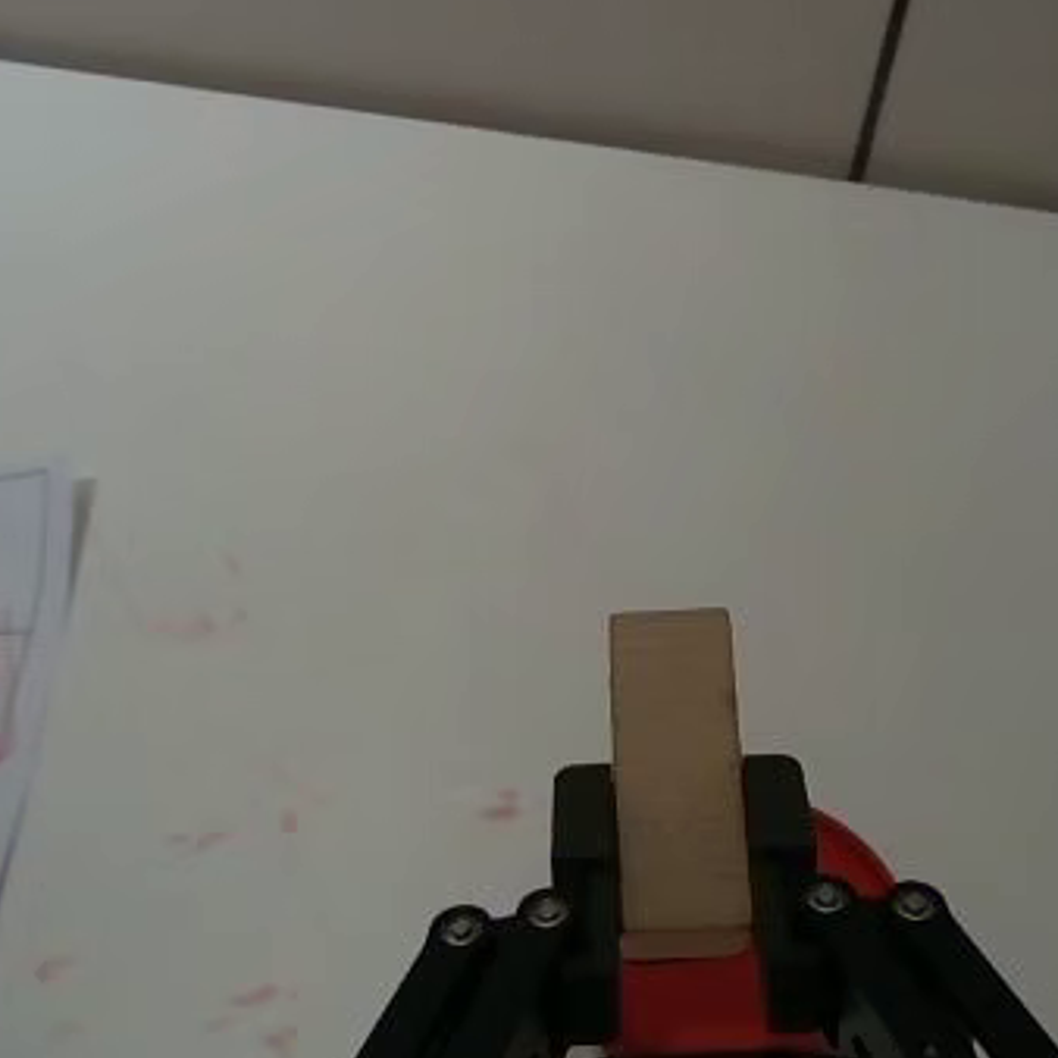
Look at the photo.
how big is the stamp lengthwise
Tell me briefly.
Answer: Looks like 4.7 centimetres.
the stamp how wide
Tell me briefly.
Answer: Somewhere near 1.7 centimetres.
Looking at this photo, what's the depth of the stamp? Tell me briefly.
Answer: 16.5 centimetres, roughly.
